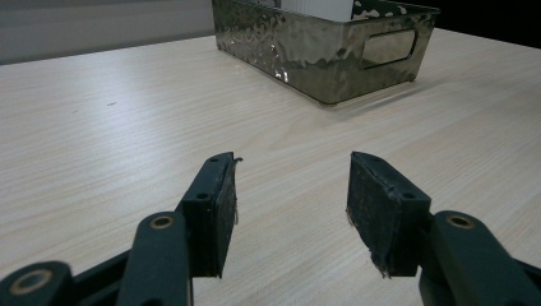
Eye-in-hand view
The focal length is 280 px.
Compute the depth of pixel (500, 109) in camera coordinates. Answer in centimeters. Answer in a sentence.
Seen from the camera, pixel (500, 109) lies at a depth of 30.9 cm.
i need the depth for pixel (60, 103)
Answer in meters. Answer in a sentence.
Pixel (60, 103) appears at a camera distance of 0.289 m.
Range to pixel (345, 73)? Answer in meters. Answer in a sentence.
From the viewpoint of this photo, pixel (345, 73) is 0.285 m away.
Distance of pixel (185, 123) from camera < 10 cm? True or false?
false
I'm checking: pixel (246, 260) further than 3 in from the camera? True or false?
true
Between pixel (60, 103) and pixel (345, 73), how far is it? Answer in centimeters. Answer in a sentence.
The Euclidean distance from pixel (345, 73) to pixel (60, 103) measures 30.0 cm.
